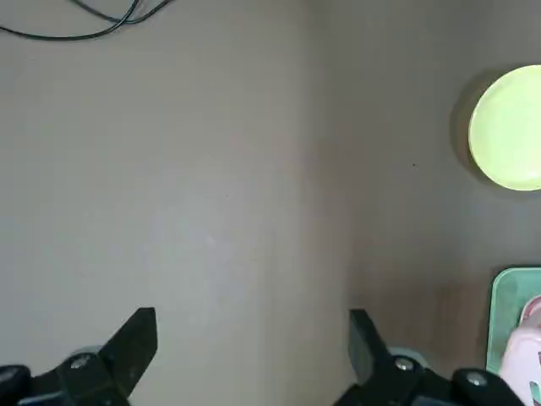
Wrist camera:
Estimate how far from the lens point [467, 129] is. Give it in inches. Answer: The depth is 20.2 inches.
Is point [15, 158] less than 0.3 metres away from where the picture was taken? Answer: No.
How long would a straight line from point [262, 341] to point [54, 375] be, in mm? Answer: ~501 millimetres
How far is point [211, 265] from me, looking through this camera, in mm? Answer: Roughly 547 millimetres from the viewpoint.
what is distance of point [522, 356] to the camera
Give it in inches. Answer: 14.5 inches, roughly.
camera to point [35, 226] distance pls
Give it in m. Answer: That's 0.543 metres.
